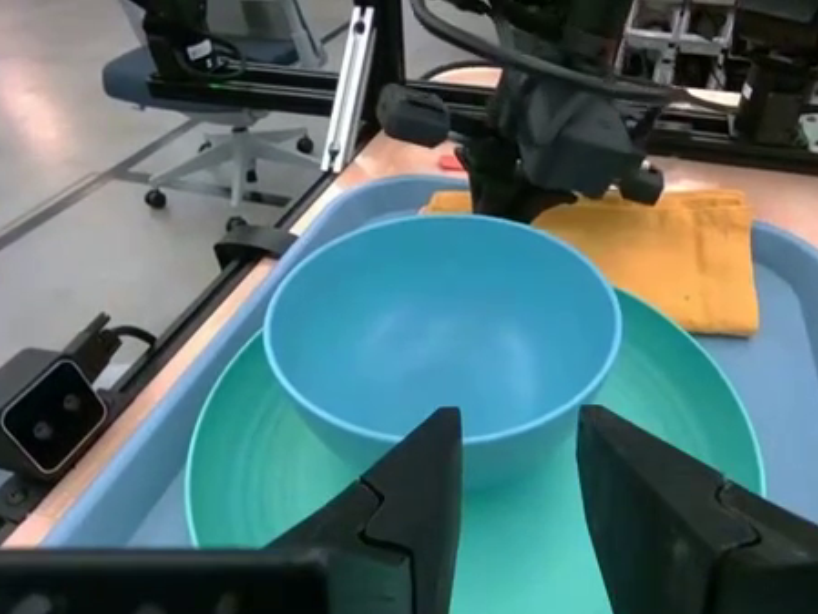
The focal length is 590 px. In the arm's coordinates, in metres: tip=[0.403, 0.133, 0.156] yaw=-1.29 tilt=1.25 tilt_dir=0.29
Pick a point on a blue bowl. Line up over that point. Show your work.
Blue bowl: pixel (443, 312)
Going straight down, the gripper lands: below the image
Offset right in the image ≈ -0.022 m
Offset up in the image ≈ 0.152 m
Image right, in the arm's axes = (cos(yaw), sin(yaw)) = (cos(-1.29), sin(-1.29)) = (0.277, -0.961)
Image up, in the arm's axes = (-sin(yaw), cos(yaw)) = (0.961, 0.277)
Move = offset right × image right + offset up × image up = -0.022 × (0.277, -0.961) + 0.152 × (0.961, 0.277) = (0.140, 0.063) m
Goal = tip + move = (0.403, 0.133) + (0.140, 0.063) = (0.543, 0.196) m
Length of the move = √(0.140² + 0.063²) = 0.154 m
Lined up before moving (within 0.02 m)? 0.154 ≥ 0.02, so no
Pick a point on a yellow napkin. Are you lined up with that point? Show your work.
Yellow napkin: pixel (669, 250)
Going straight down, the gripper lands: below the image
Offset right in the image ≈ 0.121 m
Offset up in the image ≈ 0.258 m
Image right, in the arm's axes = (cos(yaw), sin(yaw)) = (cos(-1.29), sin(-1.29)) = (0.277, -0.961)
Image up, in the arm's axes = (-sin(yaw), cos(yaw)) = (0.961, 0.277)
Move = offset right × image right + offset up × image up = 0.121 × (0.277, -0.961) + 0.258 × (0.961, 0.277) = (0.281, -0.045) m
Goal = tip + move = (0.403, 0.133) + (0.281, -0.045) = (0.684, 0.088) m
Length of the move = √(0.281² + (-0.045)²) = 0.285 m
Lined up (within 0.02 m)? 0.285 ≥ 0.02, so no
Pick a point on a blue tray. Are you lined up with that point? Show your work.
Blue tray: pixel (804, 372)
Going straight down, the gripper lands: below the image
Offset right in the image ≈ 0.179 m
Offset up in the image ≈ 0.169 m
Image right, in the arm's axes = (cos(yaw), sin(yaw)) = (cos(-1.29), sin(-1.29)) = (0.277, -0.961)
Image up, in the arm's axes = (-sin(yaw), cos(yaw)) = (0.961, 0.277)
Move = offset right × image right + offset up × image up = 0.179 × (0.277, -0.961) + 0.169 × (0.961, 0.277) = (0.212, -0.125) m
Goal = tip + move = (0.403, 0.133) + (0.212, -0.125) = (0.615, 0.008) m
Length of the move = √(0.212² + (-0.125)²) = 0.246 m
Lined up (within 0.02 m)? 0.246 ≥ 0.02, so no
